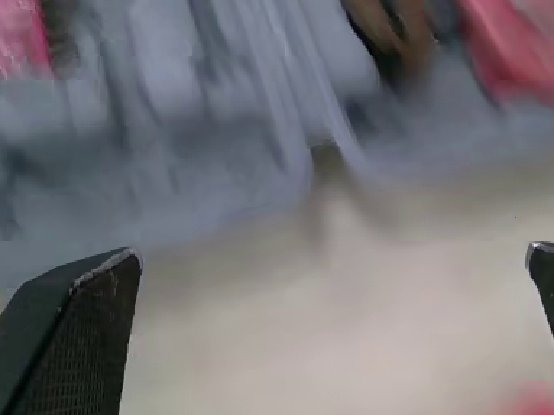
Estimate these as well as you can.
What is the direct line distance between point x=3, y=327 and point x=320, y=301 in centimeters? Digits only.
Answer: 10.5
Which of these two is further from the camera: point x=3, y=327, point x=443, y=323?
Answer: point x=443, y=323
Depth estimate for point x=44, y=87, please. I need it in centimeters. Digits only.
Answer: 17.2
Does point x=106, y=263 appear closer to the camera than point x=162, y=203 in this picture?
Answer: Yep.
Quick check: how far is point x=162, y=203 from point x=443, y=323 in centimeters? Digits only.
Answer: 8.7
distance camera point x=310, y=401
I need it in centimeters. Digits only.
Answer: 15.3
